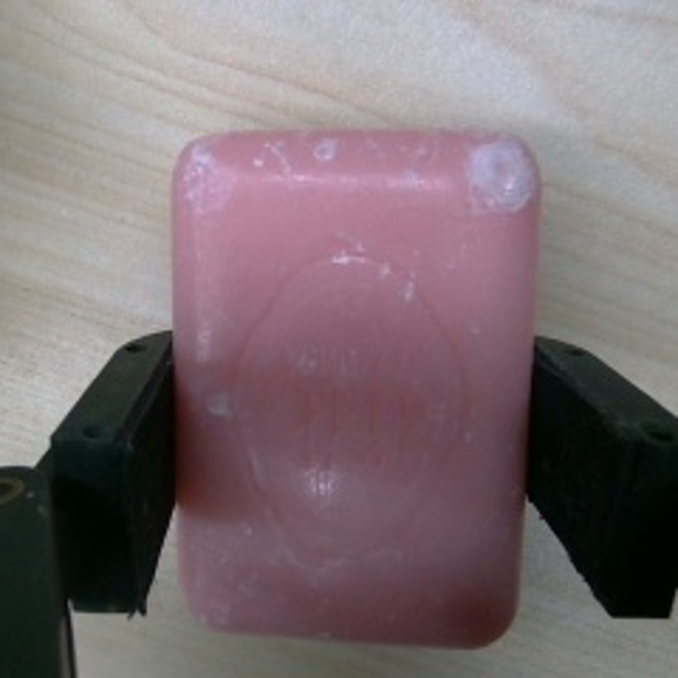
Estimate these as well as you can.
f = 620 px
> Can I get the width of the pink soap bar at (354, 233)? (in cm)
4.6
